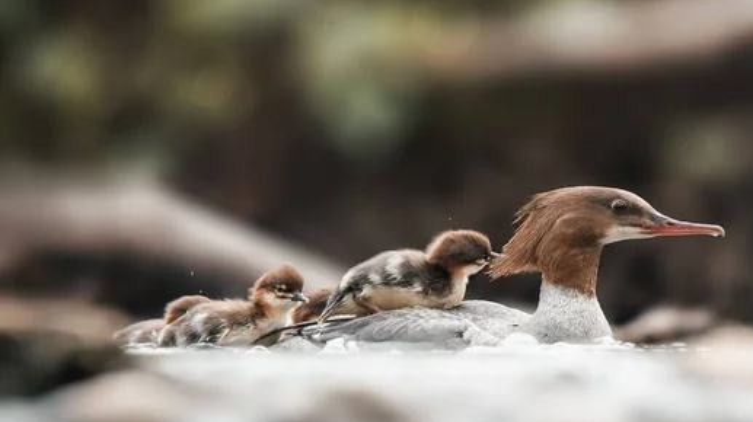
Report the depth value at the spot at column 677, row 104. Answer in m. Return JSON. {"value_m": 2.23}
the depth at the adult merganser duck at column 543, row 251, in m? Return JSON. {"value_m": 2.08}
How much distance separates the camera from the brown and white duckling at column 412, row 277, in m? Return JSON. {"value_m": 2.05}
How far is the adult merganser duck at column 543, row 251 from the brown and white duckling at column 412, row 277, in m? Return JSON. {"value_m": 0.15}
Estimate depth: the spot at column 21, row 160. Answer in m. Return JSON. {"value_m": 2.21}
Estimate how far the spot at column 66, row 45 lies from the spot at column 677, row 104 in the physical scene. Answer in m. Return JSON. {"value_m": 0.72}
